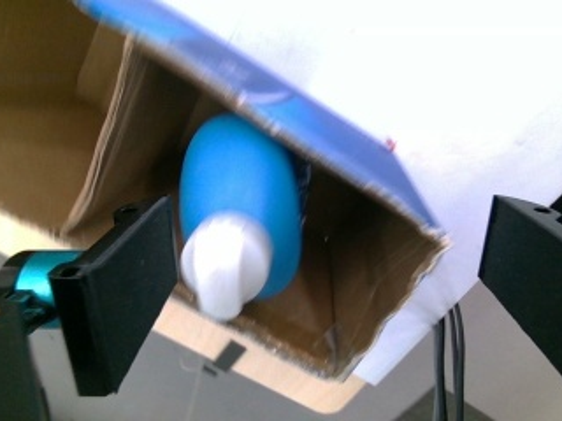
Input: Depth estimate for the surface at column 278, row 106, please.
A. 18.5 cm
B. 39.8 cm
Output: A
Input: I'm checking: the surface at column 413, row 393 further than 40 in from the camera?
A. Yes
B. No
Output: A
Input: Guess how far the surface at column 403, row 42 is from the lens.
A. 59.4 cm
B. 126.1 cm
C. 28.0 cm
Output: C
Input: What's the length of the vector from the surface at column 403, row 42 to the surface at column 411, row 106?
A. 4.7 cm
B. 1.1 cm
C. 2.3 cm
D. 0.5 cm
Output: A
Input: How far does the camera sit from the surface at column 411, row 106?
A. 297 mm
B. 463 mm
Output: A
